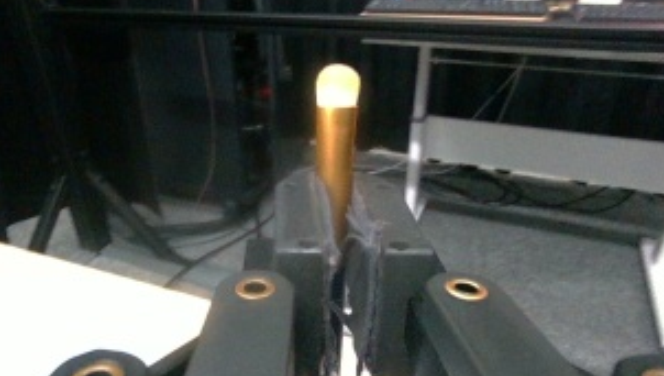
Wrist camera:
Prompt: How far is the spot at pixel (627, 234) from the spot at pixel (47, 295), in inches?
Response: 72.2 in

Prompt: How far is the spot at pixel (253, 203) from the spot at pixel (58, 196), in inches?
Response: 26.3 in

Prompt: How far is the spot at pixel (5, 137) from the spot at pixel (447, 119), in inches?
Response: 53.0 in

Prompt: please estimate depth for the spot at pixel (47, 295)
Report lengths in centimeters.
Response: 50.1 cm

